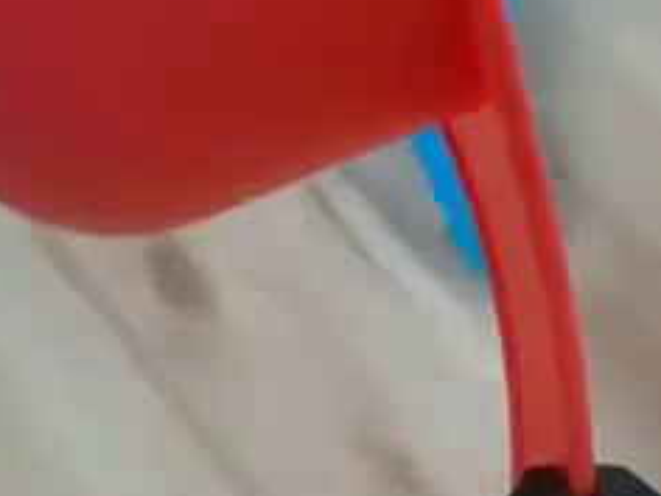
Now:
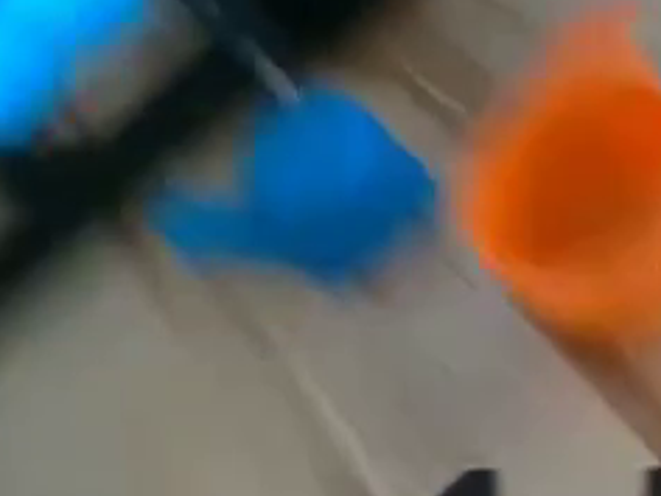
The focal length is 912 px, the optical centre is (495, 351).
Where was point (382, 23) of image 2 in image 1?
out of view
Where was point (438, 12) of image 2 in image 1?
out of view
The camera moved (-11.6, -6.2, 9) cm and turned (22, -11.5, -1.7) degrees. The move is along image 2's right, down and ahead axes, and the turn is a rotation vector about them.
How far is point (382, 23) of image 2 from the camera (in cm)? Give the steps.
Match in image 1: out of view, so can't triangulate
Estimated depth: about 48.5 cm
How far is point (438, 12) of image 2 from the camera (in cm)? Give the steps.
Match in image 1: out of view, so can't triangulate
Estimated depth: about 46.9 cm
